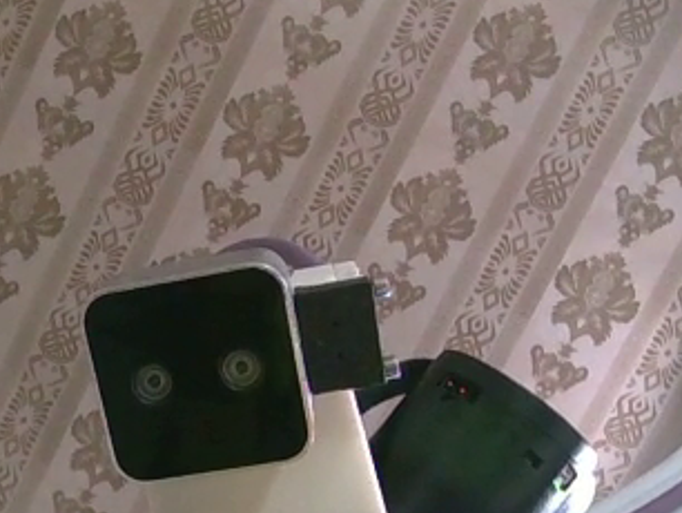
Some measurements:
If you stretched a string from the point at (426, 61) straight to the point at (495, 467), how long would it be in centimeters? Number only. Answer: 47.6
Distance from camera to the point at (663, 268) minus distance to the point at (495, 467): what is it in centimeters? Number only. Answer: 45.7
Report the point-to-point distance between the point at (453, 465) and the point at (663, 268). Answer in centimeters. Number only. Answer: 50.5
